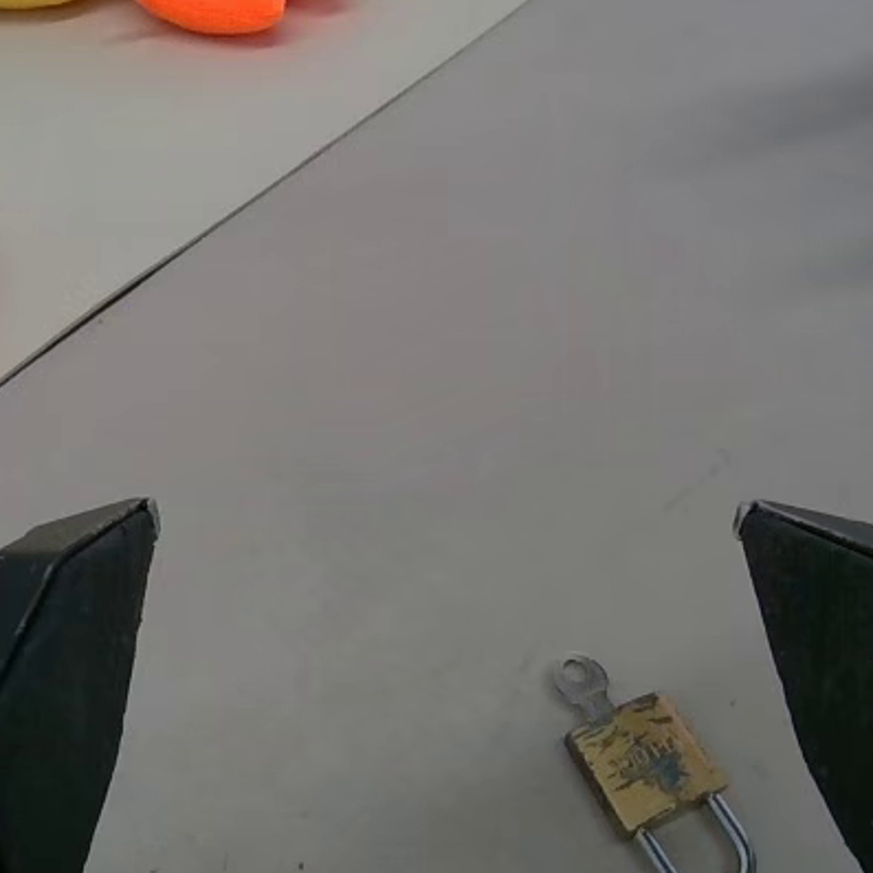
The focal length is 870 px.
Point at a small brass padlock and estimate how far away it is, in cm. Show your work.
Pixel: (638, 757)
Endpoints: (610, 812), (699, 747)
Span in pixels = sqrt((699 - 610)**2 + (812 - 747)**2) = 110 px
Physical span ~ 2.2 cm
Depth = focal length * physical span / span in pixels = 870 * 2.2 / 110 = 17.4 cm
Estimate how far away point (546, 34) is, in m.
0.385
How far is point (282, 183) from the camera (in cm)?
31.4
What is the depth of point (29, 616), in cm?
7.0
